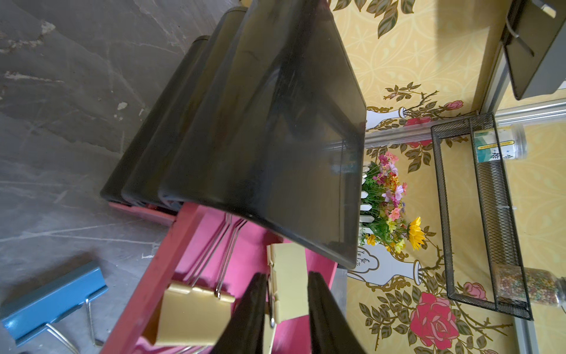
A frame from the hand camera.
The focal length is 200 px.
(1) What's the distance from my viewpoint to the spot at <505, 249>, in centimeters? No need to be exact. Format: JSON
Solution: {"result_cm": 48}
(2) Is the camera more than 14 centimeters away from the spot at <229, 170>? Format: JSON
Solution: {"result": false}
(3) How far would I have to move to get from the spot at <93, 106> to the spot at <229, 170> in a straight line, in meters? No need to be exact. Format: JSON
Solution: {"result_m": 0.19}
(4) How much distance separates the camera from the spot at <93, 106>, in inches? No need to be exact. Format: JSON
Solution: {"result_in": 7}
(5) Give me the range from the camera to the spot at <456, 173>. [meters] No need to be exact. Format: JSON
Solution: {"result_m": 0.61}
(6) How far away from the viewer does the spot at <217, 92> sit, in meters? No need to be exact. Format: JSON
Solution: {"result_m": 0.12}
